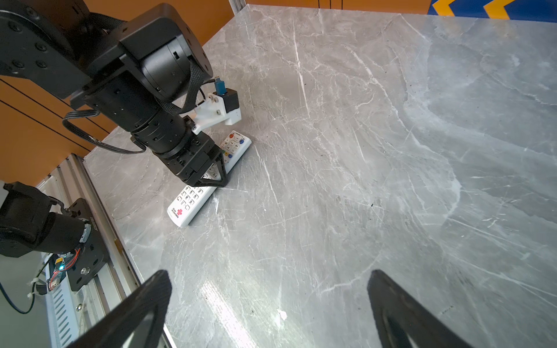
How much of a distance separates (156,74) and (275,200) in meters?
0.21

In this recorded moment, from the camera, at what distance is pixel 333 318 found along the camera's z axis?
0.22 metres

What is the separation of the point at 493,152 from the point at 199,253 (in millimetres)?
427

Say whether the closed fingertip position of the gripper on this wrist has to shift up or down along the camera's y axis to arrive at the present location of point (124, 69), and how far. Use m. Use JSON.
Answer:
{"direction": "up", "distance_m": 0.141}

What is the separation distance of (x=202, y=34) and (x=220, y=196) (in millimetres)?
637

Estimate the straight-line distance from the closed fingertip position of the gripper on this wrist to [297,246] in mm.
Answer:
184

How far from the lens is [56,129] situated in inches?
20.97

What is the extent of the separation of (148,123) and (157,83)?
0.05 m

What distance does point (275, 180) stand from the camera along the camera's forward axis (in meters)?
0.33

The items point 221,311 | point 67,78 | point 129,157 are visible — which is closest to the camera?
point 67,78

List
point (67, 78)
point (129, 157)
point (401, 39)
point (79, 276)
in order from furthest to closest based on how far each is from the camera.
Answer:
1. point (129, 157)
2. point (401, 39)
3. point (79, 276)
4. point (67, 78)

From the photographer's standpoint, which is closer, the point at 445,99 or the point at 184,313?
the point at 184,313

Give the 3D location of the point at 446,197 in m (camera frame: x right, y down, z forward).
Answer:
(0.217, 0.034, 0.242)

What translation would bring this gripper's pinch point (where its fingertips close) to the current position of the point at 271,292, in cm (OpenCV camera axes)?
(0.1, 9.9, 15.6)

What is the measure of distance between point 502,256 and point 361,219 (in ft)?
0.44

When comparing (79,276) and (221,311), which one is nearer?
(221,311)

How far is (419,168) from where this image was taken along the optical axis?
0.27 m

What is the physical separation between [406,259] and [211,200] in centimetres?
29.3

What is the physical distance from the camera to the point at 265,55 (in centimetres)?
51.2

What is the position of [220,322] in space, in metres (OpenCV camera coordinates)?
(-0.066, 0.186, 0.252)

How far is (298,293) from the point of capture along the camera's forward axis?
0.792 ft

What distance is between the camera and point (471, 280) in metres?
0.20

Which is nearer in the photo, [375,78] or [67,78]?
[67,78]

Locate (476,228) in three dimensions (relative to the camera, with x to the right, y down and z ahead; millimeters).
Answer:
(231, 64, 220)

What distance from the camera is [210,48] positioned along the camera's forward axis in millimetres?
628

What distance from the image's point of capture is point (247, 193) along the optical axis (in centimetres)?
33.1

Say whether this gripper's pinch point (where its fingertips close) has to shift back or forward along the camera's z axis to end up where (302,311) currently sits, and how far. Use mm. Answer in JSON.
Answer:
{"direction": "forward", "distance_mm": 137}
